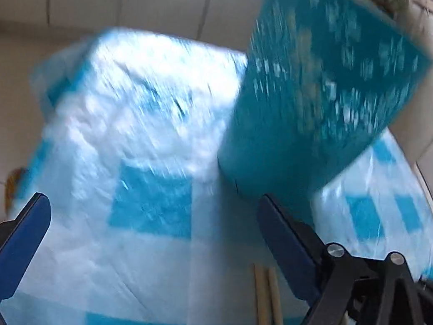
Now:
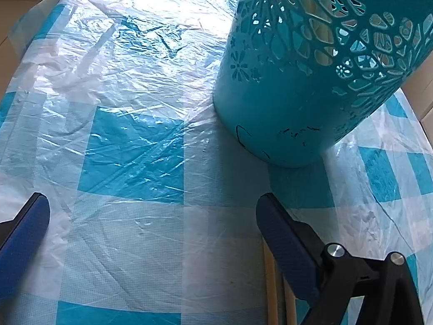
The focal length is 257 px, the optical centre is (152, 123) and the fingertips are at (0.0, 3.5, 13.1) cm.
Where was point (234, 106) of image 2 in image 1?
[234, 163]
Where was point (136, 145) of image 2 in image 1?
[153, 191]
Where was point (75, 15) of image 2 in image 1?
[102, 75]
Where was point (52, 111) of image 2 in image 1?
[85, 159]
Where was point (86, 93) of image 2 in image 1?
[112, 146]
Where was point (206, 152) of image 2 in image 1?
[210, 198]
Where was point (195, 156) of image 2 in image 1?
[201, 202]
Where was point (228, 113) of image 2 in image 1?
[229, 169]
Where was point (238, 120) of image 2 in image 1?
[237, 175]
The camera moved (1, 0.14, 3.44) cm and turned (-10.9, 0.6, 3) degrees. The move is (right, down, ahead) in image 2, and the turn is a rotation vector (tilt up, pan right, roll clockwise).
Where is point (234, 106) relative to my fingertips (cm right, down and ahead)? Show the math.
Same point in image 1: (234, 163)
Lens distortion: small
Without the rotation = (234, 163) rotated by (10.9, -0.6, -3) degrees = (231, 110)
Parallax in y = 110 - 106 = 4 px, too small to triangulate
Depth by eye: about 14.7 cm
Right of the camera: about 4.9 cm
Down from the camera: about -1.0 cm
Offset = (right, down, depth) - fingertips = (4.9, -1.0, 14.7) - (0.0, 3.5, 13.1) = (4.9, -4.5, 1.6) cm
Between the fingers? no
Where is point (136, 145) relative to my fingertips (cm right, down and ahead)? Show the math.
Same point in image 1: (153, 191)
Lens distortion: small
Without the rotation = (153, 191) rotated by (10.9, -0.6, -3) degrees = (153, 141)
Parallax in x = 153 - 136 = 17 px
Pixels from centre = 153 - 152 = 1 px
Depth = (focal length * move right - pixels from centre * move ahead) / parallax = (257 * 1 - 1 * 3.44) / 17 = (257 - 3.44) / 17 = 253.56 / 17 = 14.9 cm
Right of the camera = (x - centre x) * depth / focal length = (136 - 152) * 14.9 / 257 = -0.9 cm
Down from the camera = (y - centre y) * depth / focal length = (145 - 123) * 14.9 / 257 = 1.3 cm
Offset = (right, down, depth) - fingertips = (-0.9, 1.3, 14.9) - (0.0, 3.5, 13.1) = (-0.9, -2.2, 1.8) cm
Between the fingers? no
